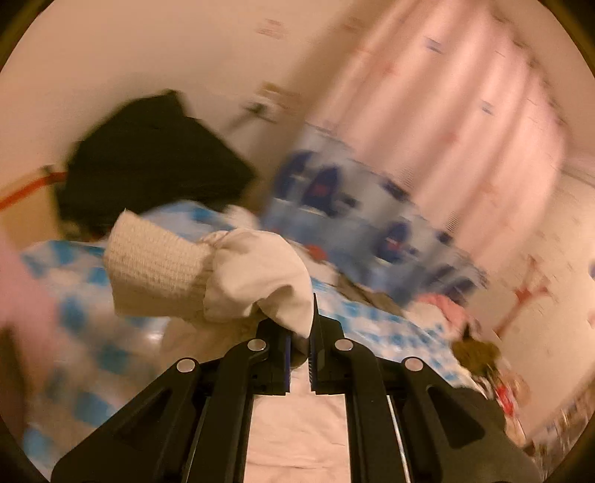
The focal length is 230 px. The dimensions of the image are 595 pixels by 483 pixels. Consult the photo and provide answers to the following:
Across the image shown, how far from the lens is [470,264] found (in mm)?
1120

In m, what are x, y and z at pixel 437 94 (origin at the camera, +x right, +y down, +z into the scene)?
(0.611, -0.644, 0.698)

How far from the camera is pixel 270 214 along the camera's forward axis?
2.821 ft

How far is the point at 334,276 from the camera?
844mm

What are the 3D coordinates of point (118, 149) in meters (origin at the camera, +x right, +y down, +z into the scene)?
(-0.345, -0.179, 0.317)

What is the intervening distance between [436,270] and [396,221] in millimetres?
433

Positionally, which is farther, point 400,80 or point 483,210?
point 483,210

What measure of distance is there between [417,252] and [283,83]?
98.8 cm

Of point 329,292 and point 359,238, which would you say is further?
point 359,238

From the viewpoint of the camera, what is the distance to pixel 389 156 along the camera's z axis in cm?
82.5

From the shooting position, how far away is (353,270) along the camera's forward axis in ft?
3.407

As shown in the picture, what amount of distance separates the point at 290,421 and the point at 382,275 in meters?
0.789

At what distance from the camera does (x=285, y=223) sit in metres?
0.894

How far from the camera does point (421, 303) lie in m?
1.177

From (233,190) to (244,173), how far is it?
0.068m

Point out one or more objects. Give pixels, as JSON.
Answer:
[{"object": "ribbed knit cuff", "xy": [156, 268]}]

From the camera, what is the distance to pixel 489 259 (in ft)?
3.742

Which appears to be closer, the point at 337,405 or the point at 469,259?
the point at 337,405
